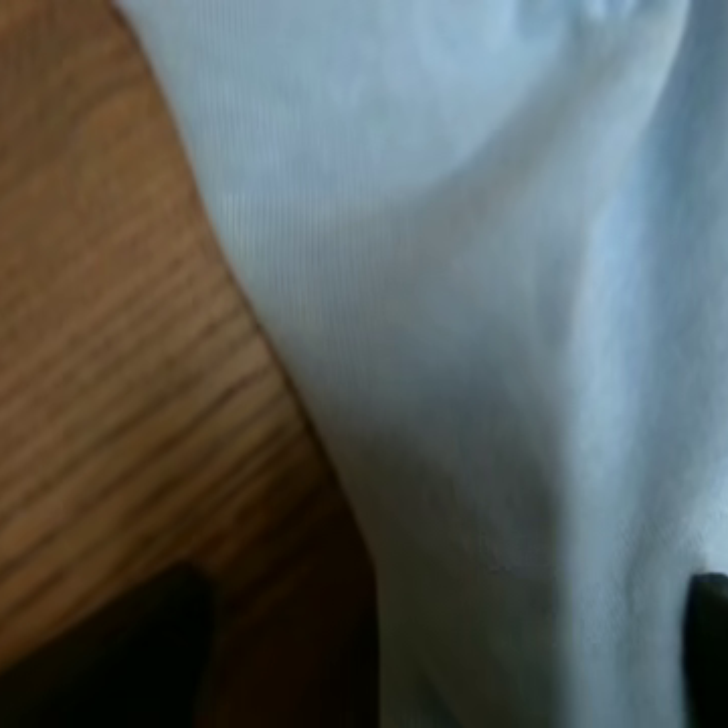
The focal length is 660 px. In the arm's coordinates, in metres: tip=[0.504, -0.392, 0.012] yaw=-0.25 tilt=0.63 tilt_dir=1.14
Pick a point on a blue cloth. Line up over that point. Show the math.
Blue cloth: at (520, 183)
Spot straight below the gripper: (438, 587)
Offset right in the image ≈ 0.012 m
Offset up in the image ≈ 0.066 m
Image right, in the arm's axes = (cos(yaw), sin(yaw)) = (cos(-0.25), sin(-0.25)) = (0.969, -0.247)
Image up, in the arm's axes = (-sin(yaw), cos(yaw)) = (0.247, 0.969)
Move = offset right * image right + offset up * image up = 0.012 * (0.969, -0.247) + 0.066 * (0.247, 0.969) = (0.028, 0.061) m
New position = tip + move = (0.504, -0.392) + (0.028, 0.061) = (0.532, -0.331) m
Length of the move = sqrt(0.028^2 + 0.061^2) = 0.067 m
Lined up already (within 0.02 m)? 0.067 >= 0.02, so no
